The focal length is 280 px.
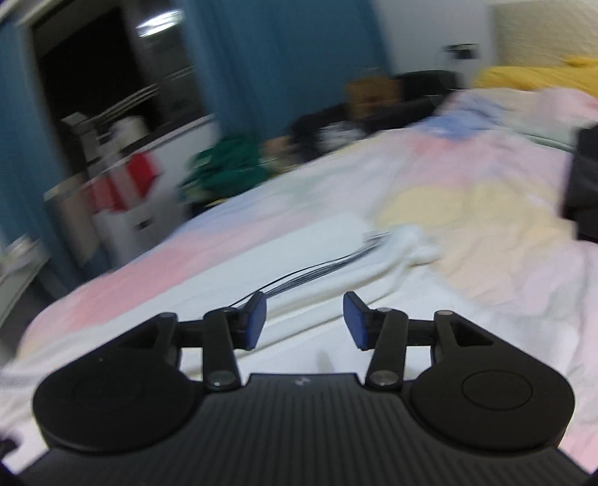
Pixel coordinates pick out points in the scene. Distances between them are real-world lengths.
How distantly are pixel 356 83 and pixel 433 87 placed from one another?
47.9 centimetres

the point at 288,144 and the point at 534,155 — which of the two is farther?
the point at 288,144

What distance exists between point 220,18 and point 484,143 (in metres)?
1.609

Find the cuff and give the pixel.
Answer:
(410,243)

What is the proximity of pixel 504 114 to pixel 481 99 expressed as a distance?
0.457 feet

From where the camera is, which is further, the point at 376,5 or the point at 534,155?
the point at 376,5

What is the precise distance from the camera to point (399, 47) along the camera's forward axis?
154.7 cm

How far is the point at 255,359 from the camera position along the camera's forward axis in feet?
0.929

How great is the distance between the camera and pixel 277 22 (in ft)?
4.464

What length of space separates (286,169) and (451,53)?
126.8 cm

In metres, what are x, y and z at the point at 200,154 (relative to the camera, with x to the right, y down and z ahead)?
(-0.588, -0.463, 1.450)

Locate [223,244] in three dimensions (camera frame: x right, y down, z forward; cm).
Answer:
(-15.6, 1.6, 51.6)

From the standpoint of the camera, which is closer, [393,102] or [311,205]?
[311,205]

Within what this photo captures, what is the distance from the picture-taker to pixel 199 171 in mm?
1368

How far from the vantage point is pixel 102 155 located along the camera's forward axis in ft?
3.386

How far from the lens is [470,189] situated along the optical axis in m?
0.424

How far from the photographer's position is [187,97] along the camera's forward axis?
5.389 feet

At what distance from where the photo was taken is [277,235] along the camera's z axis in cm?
48.6
